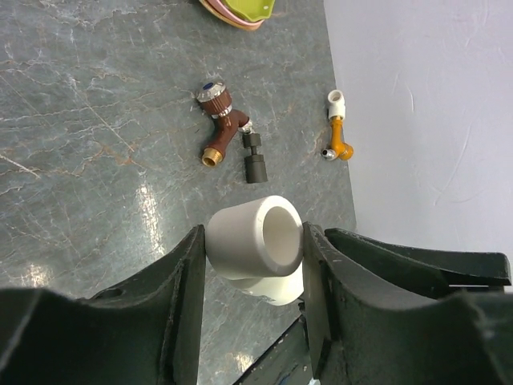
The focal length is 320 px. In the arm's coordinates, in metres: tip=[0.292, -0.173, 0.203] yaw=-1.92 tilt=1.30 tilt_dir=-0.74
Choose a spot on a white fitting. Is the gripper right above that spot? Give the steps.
White fitting: pixel (253, 238)
Where the gripper would land: (257, 232)
Gap right in the image ≈ -0.023 m
Gap up in the image ≈ -0.004 m
Image right, in the arm's axes = (cos(yaw), sin(yaw)) = (cos(-1.92), sin(-1.92)) = (-0.342, -0.940)
Image up, in the arm's axes = (-sin(yaw), cos(yaw)) = (0.940, -0.342)
Move = gap right * image right + gap up * image up = -0.023 * (-0.342, -0.940) + (-0.004) * (0.940, -0.342) = (0.004, 0.023) m
Target = tip + move = (0.292, -0.173) + (0.004, 0.023) = (0.296, -0.150) m
Distance to move = sqrt(0.004^2 + 0.023^2) = 0.023 m
Lined up (within 0.02 m)? 0.023 >= 0.02, so no
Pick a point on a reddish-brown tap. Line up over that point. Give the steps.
Reddish-brown tap: pixel (214, 98)
Where the gripper would land: (257, 232)
Gap right in the image ≈ 0.120 m, ignoring height (the point only appears left of the landing spot because of the viewpoint)
Gap up in the image ≈ 0.179 m
Image right, in the arm's axes = (cos(yaw), sin(yaw)) = (cos(-1.92), sin(-1.92)) = (-0.342, -0.940)
Image up, in the arm's axes = (-sin(yaw), cos(yaw)) = (0.940, -0.342)
Move = gap right * image right + gap up * image up = 0.120 * (-0.342, -0.940) + 0.179 * (0.940, -0.342) = (0.127, -0.174) m
Target = tip + move = (0.292, -0.173) + (0.127, -0.174) = (0.419, -0.347) m
Distance to move = sqrt(0.127^2 + (-0.174)^2) = 0.215 m
Lined up already (within 0.02 m)? 0.215 >= 0.02, so no
